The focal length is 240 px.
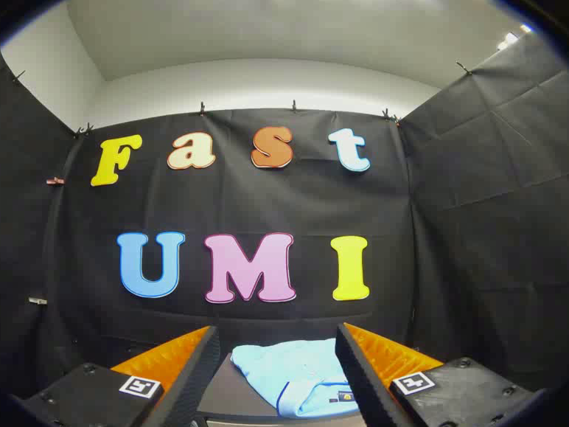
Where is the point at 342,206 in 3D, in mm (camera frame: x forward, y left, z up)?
(1038, -254, 39)

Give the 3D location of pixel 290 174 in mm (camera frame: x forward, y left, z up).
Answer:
(1079, -29, 203)

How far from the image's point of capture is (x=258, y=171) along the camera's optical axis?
1.071 m

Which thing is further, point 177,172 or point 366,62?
point 366,62

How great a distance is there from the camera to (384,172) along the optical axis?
1.121 metres

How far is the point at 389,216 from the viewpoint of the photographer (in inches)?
40.81

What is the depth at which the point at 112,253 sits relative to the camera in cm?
85.1

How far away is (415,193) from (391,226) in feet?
0.786

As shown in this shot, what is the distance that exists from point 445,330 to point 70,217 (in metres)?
1.839

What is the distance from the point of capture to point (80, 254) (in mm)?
820

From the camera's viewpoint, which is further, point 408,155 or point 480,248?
point 408,155

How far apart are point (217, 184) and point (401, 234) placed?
0.864 m

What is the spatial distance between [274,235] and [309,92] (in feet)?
5.293

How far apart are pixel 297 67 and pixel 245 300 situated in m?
2.388

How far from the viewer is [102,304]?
0.754m

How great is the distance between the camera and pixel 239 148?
3.639 ft

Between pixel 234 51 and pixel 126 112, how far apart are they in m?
1.257

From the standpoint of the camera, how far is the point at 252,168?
1.074 meters

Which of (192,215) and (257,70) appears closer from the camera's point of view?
(192,215)

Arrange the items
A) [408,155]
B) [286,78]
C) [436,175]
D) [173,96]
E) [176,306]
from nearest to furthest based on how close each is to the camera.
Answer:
[176,306], [436,175], [408,155], [173,96], [286,78]

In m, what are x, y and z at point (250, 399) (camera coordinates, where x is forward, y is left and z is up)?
(0.284, 0.055, -0.356)

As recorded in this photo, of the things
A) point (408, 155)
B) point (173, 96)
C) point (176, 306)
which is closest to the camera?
point (176, 306)

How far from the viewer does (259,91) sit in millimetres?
1805
